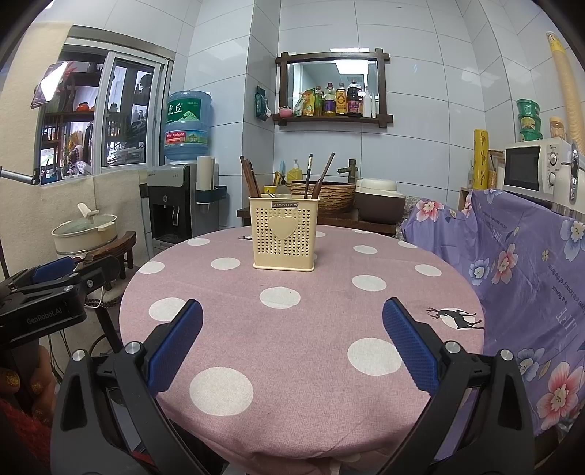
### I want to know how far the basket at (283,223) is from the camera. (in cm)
approx. 45.4 centimetres

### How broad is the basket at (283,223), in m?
approx. 0.131 metres

